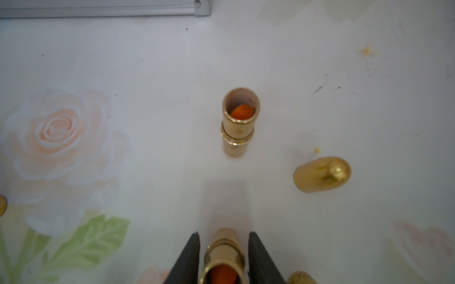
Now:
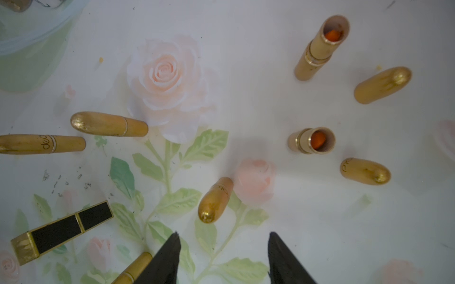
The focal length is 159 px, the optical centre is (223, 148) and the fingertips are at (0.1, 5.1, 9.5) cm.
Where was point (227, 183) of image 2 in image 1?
out of view
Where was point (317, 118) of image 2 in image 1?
[253, 206]
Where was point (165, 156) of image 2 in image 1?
[19, 258]
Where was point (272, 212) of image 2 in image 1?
out of view
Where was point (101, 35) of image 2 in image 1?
out of view
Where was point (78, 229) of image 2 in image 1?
out of view
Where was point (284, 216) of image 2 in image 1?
out of view
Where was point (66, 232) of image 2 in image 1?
out of view
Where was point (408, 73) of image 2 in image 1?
[346, 167]
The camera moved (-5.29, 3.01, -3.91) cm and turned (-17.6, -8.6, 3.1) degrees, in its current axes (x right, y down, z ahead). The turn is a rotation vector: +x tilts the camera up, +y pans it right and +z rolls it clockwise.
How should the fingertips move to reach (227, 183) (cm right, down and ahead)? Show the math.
Match in image 1: out of view, so can't triangulate
Depth ≈ 16.1 cm
Right of the camera ≈ 0.5 cm
Down from the camera ≈ 3.3 cm
From the fingertips = (right, down, depth) - fingertips = (0.5, 3.3, 16.1) - (0.1, 5.1, 9.5) = (0.4, -1.8, 6.6) cm
Is that point where the fingertips would close? no
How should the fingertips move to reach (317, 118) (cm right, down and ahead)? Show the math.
Match in image 1: (253, 206)
Lens distortion: small
With the camera's turn undone = (253, 206) rotated by (17.6, 8.6, -3.1) degrees = (278, 154)
Parallax in x = 278 - 317 = -39 px
Pixels from centre = 278 - 223 = 55 px
Depth = (focal length · move right - pixels from centre · move ahead) / parallax = (159 · (-5.29) - 55 · (-3.91)) / (-39) = (-841.11 - (-215.05)) / (-39) = -626.06 / (-39) = 16.1 cm
Right of the camera ≈ 9.6 cm
Down from the camera ≈ -2.8 cm
From the fingertips = (right, down, depth) - fingertips = (9.6, -2.8, 16.1) - (0.1, 5.1, 9.5) = (9.5, -7.9, 6.6) cm
Is that point where the fingertips would close? no
